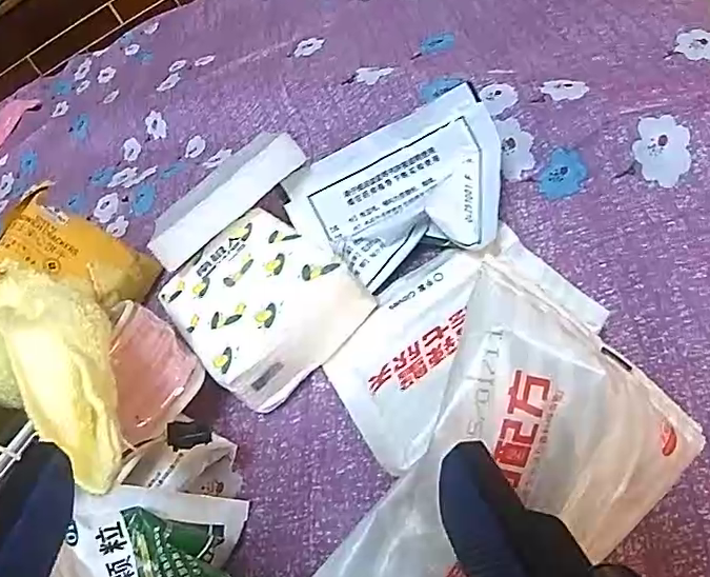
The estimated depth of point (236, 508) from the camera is 7.0 inches.
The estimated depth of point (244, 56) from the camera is 17.3 inches.
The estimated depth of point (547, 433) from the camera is 5.5 inches.
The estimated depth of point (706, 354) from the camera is 6.2 inches.
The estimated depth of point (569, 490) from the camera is 5.2 inches.
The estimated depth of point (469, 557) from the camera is 4.0 inches.
